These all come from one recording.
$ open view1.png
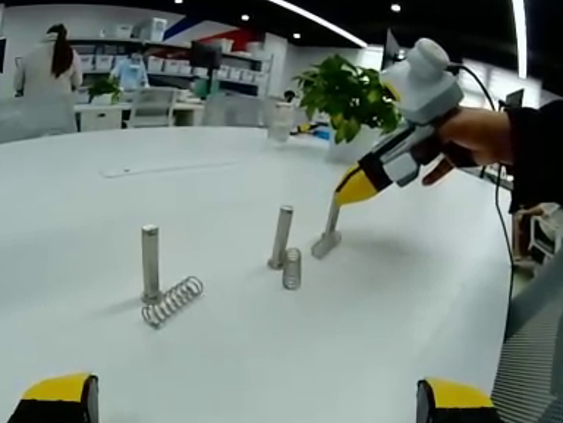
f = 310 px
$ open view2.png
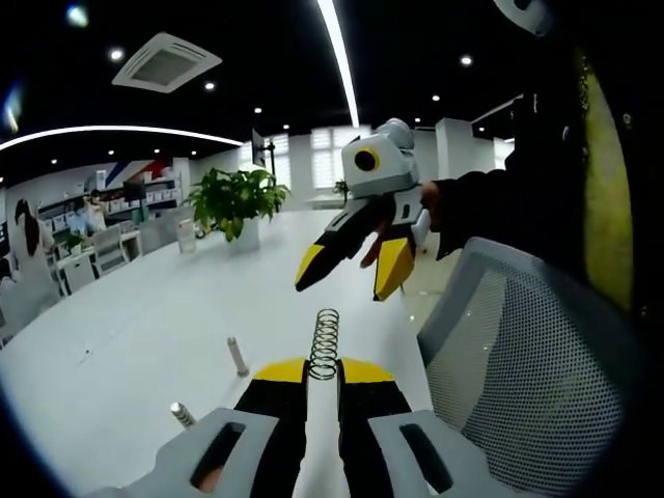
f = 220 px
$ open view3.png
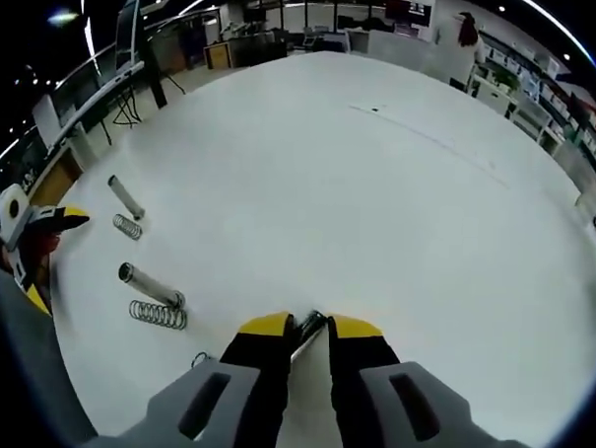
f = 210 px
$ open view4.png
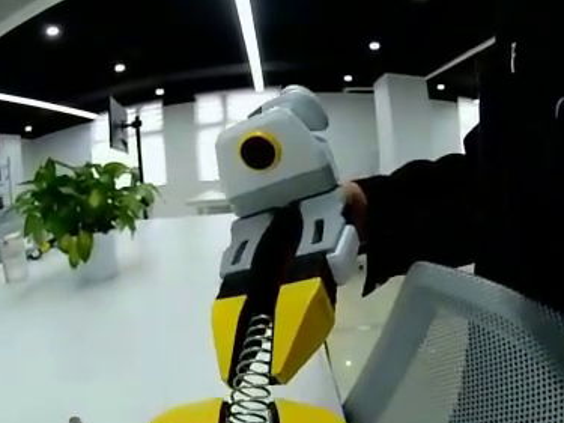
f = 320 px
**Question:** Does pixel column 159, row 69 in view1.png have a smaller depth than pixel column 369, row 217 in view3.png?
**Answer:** no

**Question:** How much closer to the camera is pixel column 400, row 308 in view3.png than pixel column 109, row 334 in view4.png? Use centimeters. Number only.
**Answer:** 31.0

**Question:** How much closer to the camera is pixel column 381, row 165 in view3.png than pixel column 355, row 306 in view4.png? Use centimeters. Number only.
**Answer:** 227.3

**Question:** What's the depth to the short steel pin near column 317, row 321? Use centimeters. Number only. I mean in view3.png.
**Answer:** 11.9

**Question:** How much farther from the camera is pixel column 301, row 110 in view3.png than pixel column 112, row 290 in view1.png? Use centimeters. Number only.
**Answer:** 8.5

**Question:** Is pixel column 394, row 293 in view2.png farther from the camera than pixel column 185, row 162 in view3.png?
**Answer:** yes

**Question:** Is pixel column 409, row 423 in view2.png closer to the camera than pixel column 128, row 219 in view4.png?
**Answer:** yes

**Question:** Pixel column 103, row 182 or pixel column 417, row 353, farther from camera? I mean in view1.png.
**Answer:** pixel column 103, row 182

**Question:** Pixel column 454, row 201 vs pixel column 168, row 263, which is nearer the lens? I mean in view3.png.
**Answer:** pixel column 168, row 263

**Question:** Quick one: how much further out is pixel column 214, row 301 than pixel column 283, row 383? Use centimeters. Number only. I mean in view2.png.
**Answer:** 35.6

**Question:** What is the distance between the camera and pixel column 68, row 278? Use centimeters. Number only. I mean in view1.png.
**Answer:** 20.6

